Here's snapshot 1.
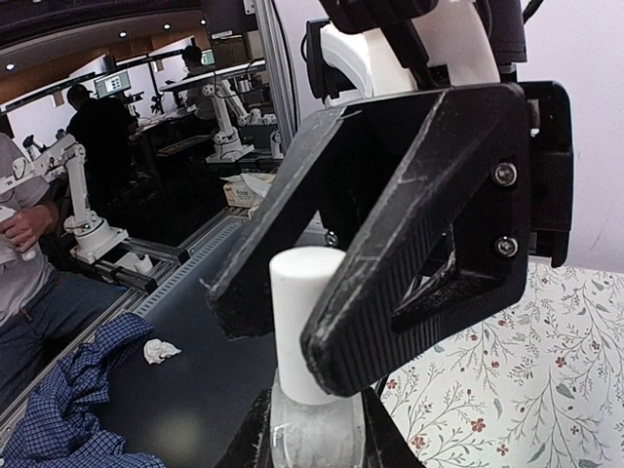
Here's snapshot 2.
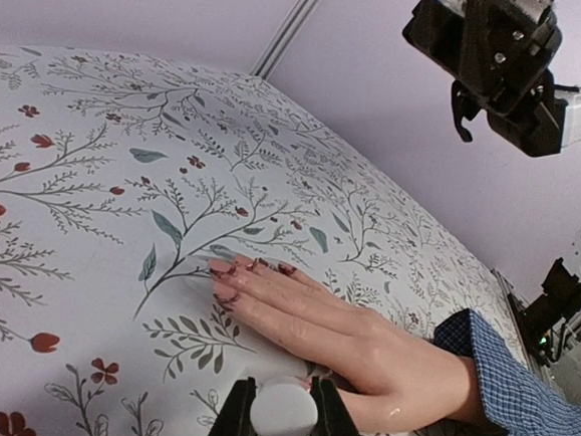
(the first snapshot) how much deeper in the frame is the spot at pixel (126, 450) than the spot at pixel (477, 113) 270 millimeters
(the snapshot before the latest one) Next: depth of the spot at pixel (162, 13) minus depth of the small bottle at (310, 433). 3955 millimeters
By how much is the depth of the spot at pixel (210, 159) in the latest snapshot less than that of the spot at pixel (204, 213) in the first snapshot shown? 2344 millimeters
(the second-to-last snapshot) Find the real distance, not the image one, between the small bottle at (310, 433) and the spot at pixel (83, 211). 985 millimeters
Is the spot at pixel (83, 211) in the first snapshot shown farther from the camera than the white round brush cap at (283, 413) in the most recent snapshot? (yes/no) yes
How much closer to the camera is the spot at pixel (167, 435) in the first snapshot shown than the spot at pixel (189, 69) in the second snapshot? 111 millimeters
